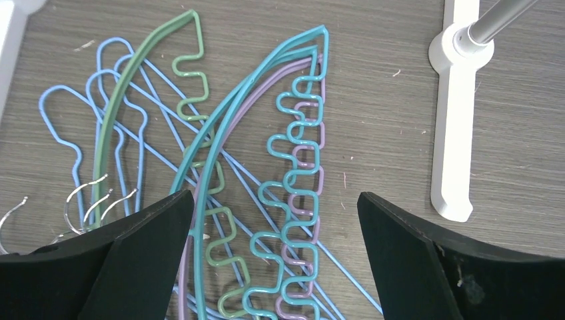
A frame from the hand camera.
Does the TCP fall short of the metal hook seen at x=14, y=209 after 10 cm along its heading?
nope

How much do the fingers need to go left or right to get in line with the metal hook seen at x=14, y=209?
left 25.2 cm

